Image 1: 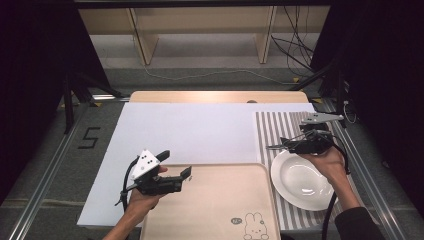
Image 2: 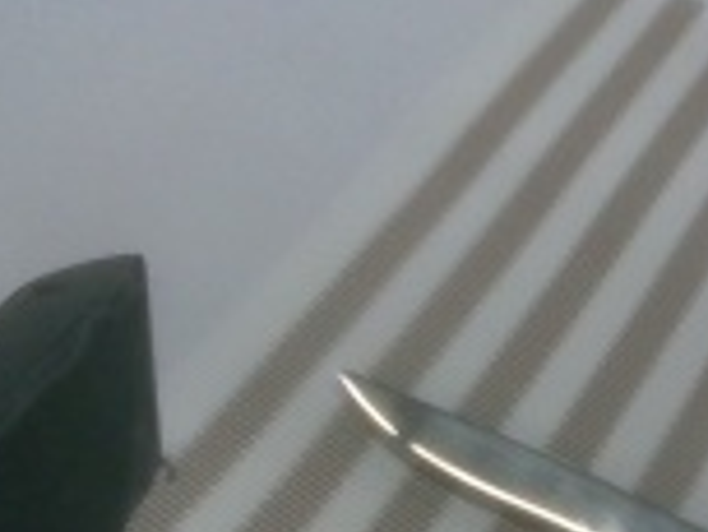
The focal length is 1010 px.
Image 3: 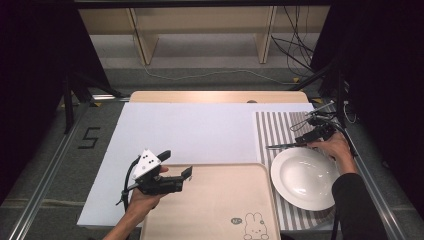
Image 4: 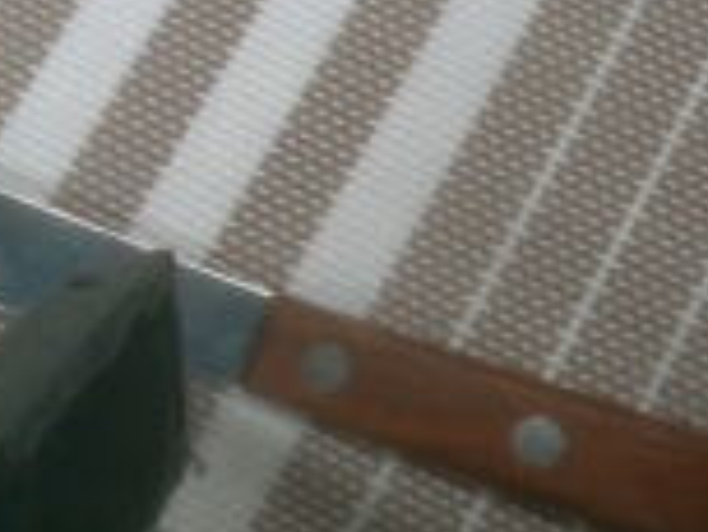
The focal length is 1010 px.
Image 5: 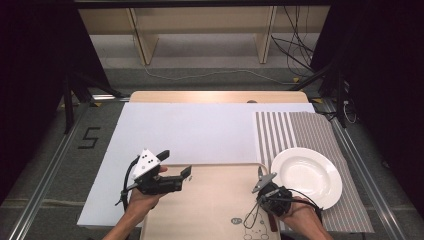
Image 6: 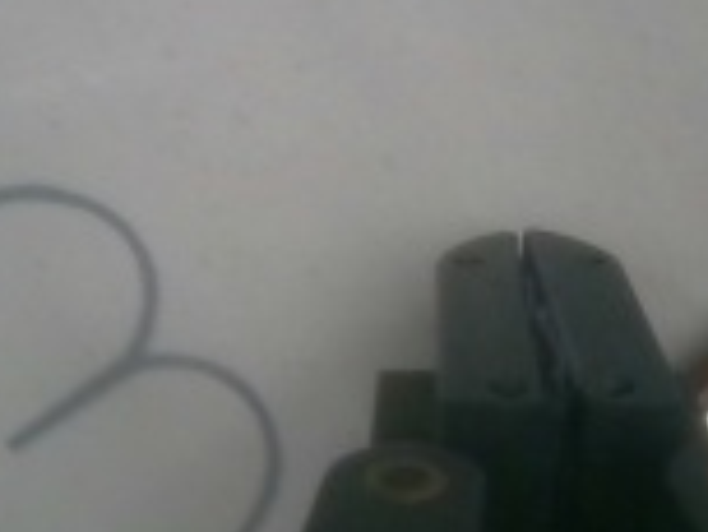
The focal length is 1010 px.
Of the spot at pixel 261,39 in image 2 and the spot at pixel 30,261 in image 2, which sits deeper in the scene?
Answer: The spot at pixel 261,39 in image 2.
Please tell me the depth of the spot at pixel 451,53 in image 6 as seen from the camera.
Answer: About 0.115 m.
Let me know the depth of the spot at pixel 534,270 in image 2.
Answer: About 0.264 m.
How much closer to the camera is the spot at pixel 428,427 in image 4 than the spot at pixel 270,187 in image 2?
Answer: 0.156 m.
